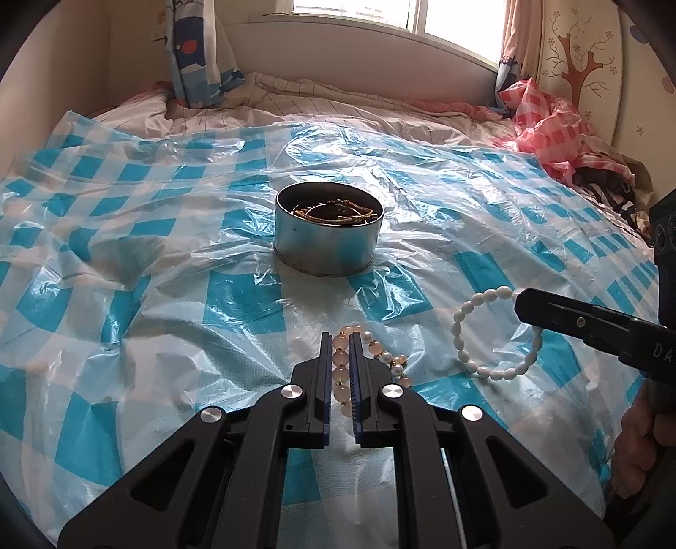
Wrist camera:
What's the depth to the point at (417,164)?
44.5 cm

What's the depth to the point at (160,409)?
10.4 cm

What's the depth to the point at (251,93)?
77.1 cm

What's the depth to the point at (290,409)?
7.5 cm

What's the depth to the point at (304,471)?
9.3 cm

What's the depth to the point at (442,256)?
24.2 cm

